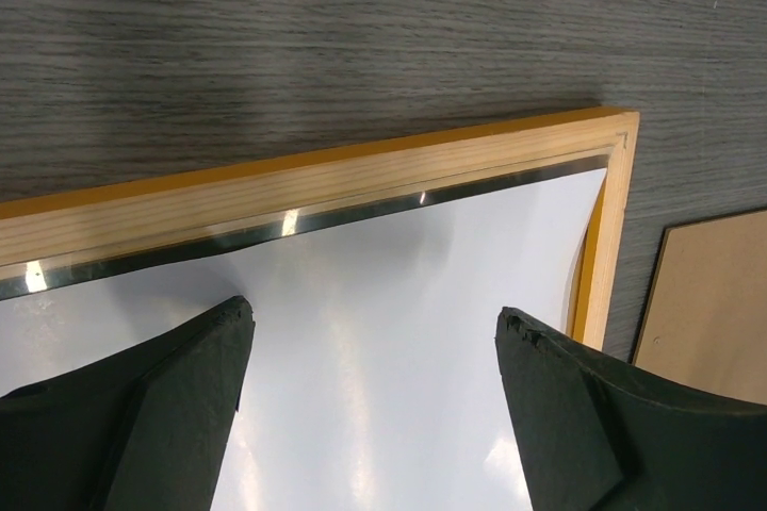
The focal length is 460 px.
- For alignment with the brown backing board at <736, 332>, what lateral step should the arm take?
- right 0.256 m
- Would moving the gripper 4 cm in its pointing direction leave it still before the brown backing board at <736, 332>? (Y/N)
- Y
